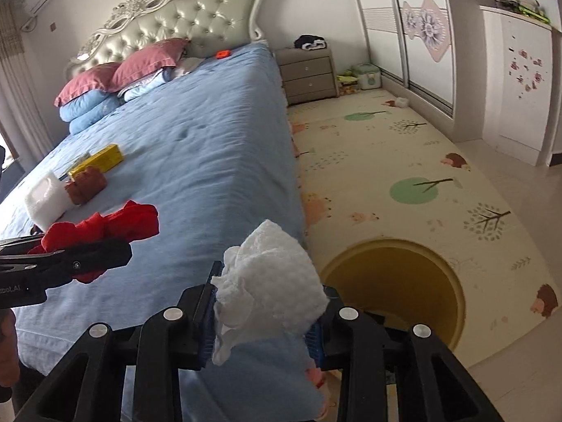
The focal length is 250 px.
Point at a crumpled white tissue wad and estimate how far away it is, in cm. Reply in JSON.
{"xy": [270, 285], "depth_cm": 8.1}
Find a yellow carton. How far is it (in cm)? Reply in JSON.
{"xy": [98, 159], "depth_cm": 43.3}
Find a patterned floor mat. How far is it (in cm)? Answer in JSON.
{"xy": [422, 157], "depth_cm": 97.4}
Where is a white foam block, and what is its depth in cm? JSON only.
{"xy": [45, 198], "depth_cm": 31.3}
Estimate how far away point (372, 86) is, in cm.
174.6
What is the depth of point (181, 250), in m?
0.20
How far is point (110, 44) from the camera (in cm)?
169.0
